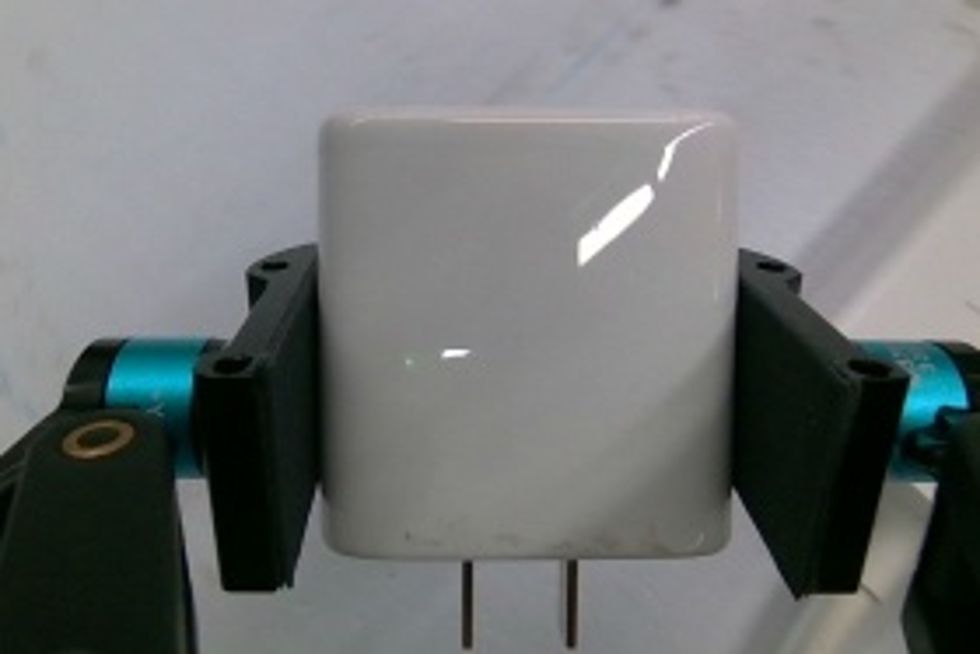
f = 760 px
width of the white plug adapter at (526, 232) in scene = 4.8 cm
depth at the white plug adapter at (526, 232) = 8.8 cm
